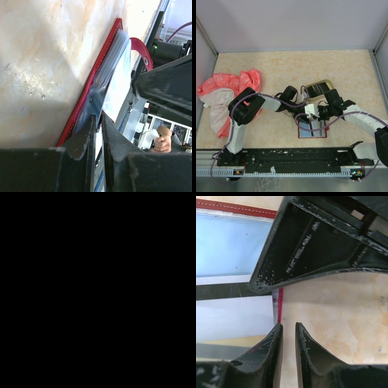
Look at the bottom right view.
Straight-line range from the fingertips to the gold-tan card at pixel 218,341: 73 millimeters.
